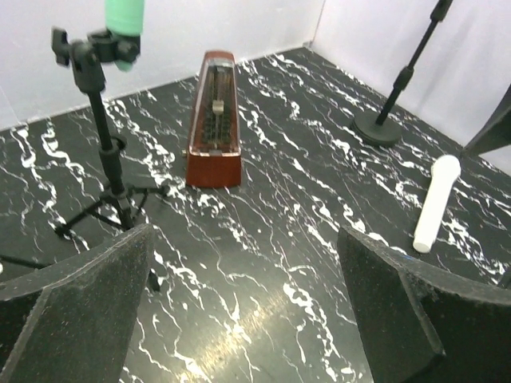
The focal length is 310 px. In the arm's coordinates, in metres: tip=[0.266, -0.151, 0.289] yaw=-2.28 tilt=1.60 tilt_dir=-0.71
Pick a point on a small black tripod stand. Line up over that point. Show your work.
Small black tripod stand: pixel (104, 47)
Spot straight below the gripper: (211, 368)
Offset right in the image ~ -0.118 m
Offset up in the image ~ 0.174 m
Image right, in the arm's axes = (cos(yaw), sin(yaw)) = (cos(-2.28), sin(-2.28)) = (-0.651, -0.759)
Image up, in the arm's axes = (-sin(yaw), cos(yaw)) = (0.759, -0.651)
Move = offset right * image right + offset up * image up = -0.118 * (-0.651, -0.759) + 0.174 * (0.759, -0.651) = (0.209, -0.024) m
New position = tip + move = (0.266, -0.151) + (0.209, -0.024) = (0.475, -0.175) m
Distance to move = sqrt(0.209**2 + (-0.024)**2) = 0.210 m
Already lined up (within 0.02 m)? 0.210 >= 0.02, so no
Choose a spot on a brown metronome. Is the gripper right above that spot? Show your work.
Brown metronome: pixel (213, 151)
Spot straight below the gripper: (211, 368)
Offset right in the image ~ -0.023 m
Offset up in the image ~ 0.283 m
Image right, in the arm's axes = (cos(yaw), sin(yaw)) = (cos(-2.28), sin(-2.28)) = (-0.651, -0.759)
Image up, in the arm's axes = (-sin(yaw), cos(yaw)) = (0.759, -0.651)
Move = offset right * image right + offset up * image up = -0.023 * (-0.651, -0.759) + 0.283 * (0.759, -0.651) = (0.230, -0.167) m
New position = tip + move = (0.266, -0.151) + (0.230, -0.167) = (0.496, -0.318) m
Distance to move = sqrt(0.230**2 + (-0.167)**2) = 0.284 m
Lined up (within 0.02 m)? 0.284 >= 0.02, so no
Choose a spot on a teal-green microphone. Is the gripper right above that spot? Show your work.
Teal-green microphone: pixel (124, 13)
Spot straight below the gripper: (211, 368)
Offset right in the image ~ -0.107 m
Offset up in the image ~ 0.202 m
Image right, in the arm's axes = (cos(yaw), sin(yaw)) = (cos(-2.28), sin(-2.28)) = (-0.651, -0.759)
Image up, in the arm's axes = (-sin(yaw), cos(yaw)) = (0.759, -0.651)
Move = offset right * image right + offset up * image up = -0.107 * (-0.651, -0.759) + 0.202 * (0.759, -0.651) = (0.223, -0.050) m
New position = tip + move = (0.266, -0.151) + (0.223, -0.050) = (0.489, -0.201) m
Distance to move = sqrt(0.223**2 + (-0.050)**2) = 0.229 m
Lined up (within 0.02 m)? 0.229 >= 0.02, so no
